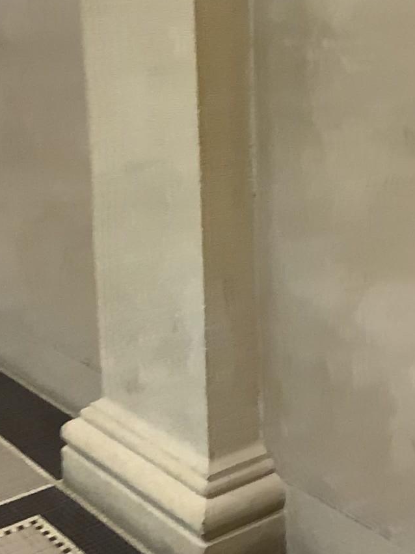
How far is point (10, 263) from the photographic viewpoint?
3904 mm

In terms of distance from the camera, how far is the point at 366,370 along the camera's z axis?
2459 millimetres

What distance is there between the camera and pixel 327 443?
2635 mm

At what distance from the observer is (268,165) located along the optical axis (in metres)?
2.59

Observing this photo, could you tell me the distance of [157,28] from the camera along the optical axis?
2.55m

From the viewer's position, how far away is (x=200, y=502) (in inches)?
107

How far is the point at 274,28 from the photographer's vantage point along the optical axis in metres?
2.47

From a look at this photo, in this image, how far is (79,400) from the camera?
3658 millimetres

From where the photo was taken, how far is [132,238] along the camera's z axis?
9.40 ft

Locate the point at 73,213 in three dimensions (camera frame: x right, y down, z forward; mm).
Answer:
(-443, -208, 3447)
